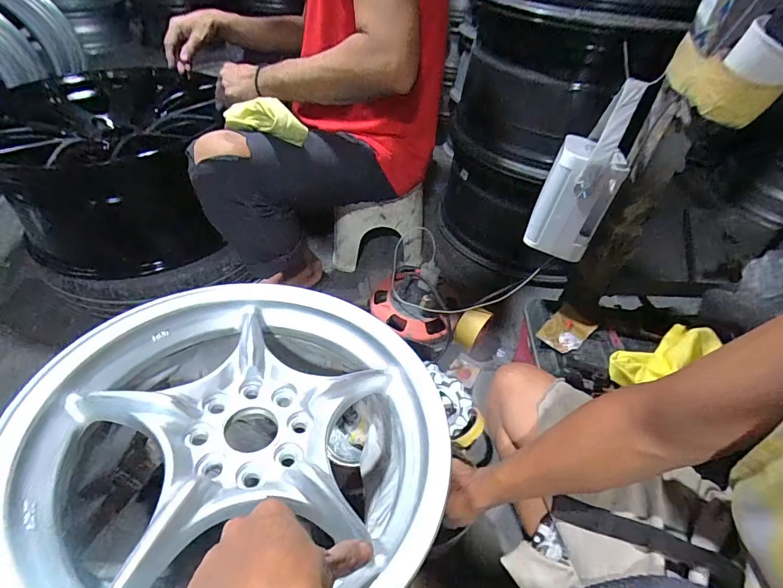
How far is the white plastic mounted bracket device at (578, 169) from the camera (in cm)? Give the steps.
Edges: (633, 78), (548, 255)
Real span ≈ 30.0 cm
Apparent span = √((633 - 548)² + (255 - 78)²) = 196 px
Focal length ≈ 400 px
Depth = focal length × real span / apparent span = 400 × 30.0 / 196 = 61.2 cm
